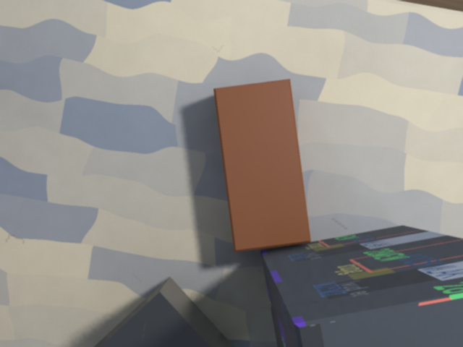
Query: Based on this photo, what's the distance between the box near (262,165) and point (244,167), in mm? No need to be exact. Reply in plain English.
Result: The real-world distance between the box near (262,165) and point (244,167) is approximately 7 millimetres.
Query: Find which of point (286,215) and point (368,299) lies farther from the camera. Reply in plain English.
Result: Between point (286,215) and point (368,299), the more distant from the lens is point (286,215).
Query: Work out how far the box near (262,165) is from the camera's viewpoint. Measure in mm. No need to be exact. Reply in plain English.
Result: Along the camera's viewing axis, the box near (262,165) is 362 millimetres out.
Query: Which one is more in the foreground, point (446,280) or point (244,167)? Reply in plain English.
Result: Between point (446,280) and point (244,167), the one that comes first in depth is point (446,280).
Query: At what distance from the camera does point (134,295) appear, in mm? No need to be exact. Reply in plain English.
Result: The distance between the lens and point (134,295) is 386 millimetres.
